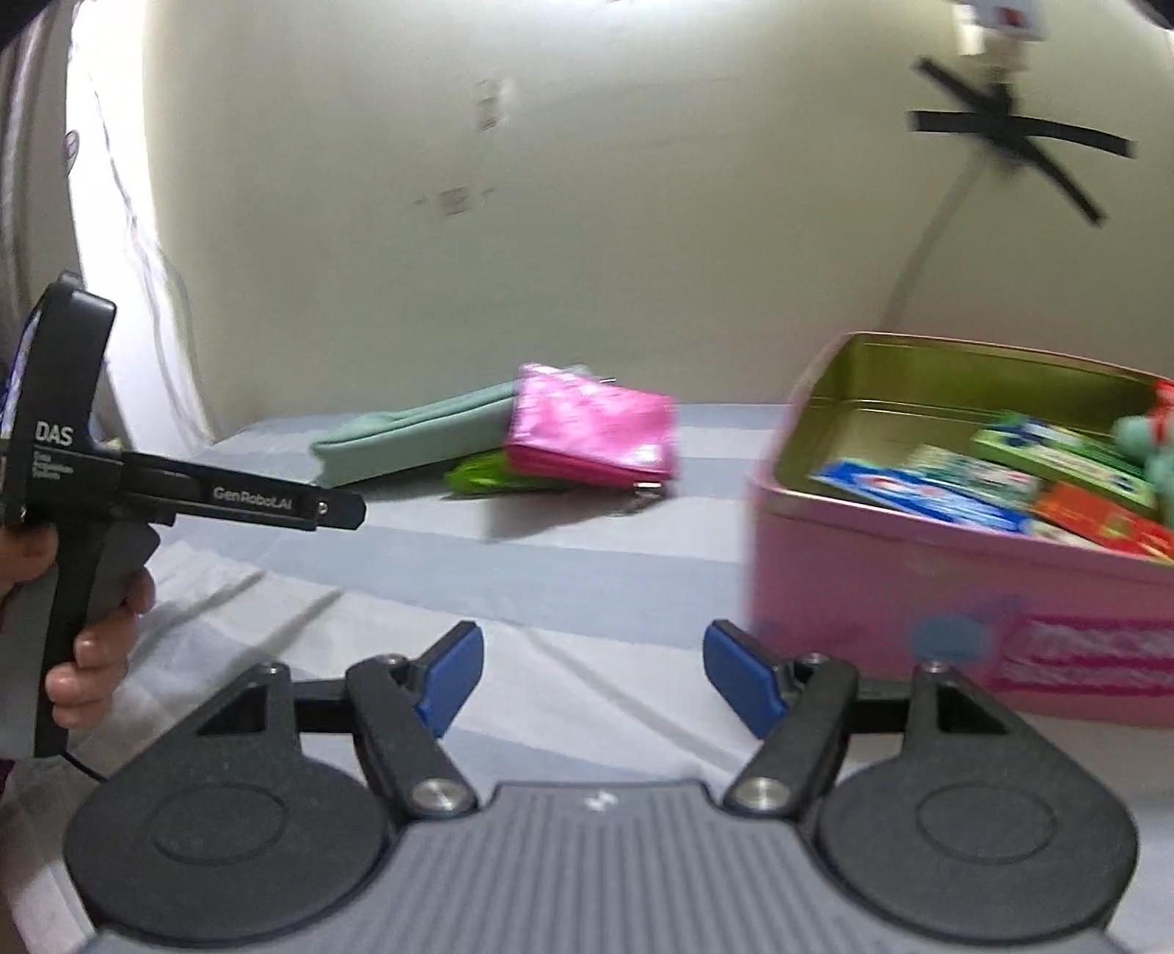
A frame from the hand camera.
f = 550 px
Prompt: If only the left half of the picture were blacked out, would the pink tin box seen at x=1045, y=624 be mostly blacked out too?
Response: no

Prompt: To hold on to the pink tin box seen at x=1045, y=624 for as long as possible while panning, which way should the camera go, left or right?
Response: right

